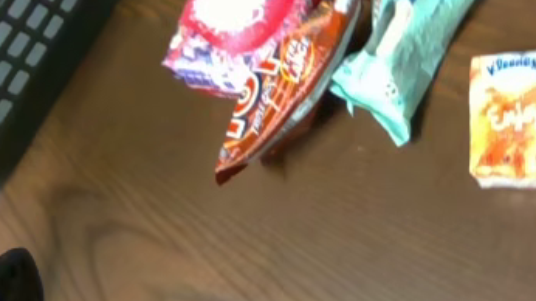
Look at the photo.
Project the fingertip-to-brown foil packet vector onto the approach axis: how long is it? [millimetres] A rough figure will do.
235
